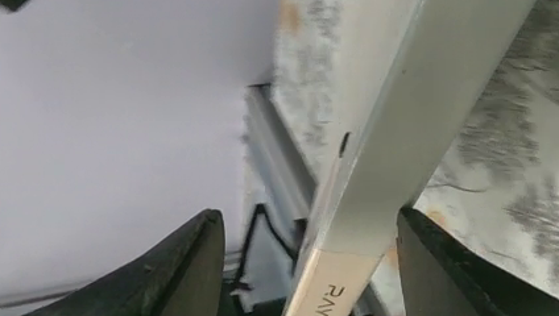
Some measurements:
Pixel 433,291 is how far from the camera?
4.1 in.
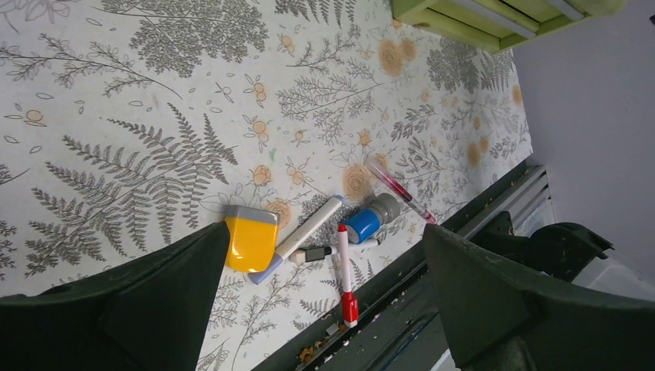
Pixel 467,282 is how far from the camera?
4.0 in.
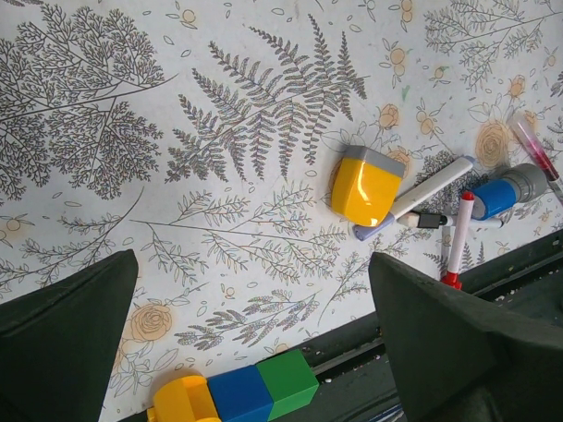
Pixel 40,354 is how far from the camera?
3.2 in.
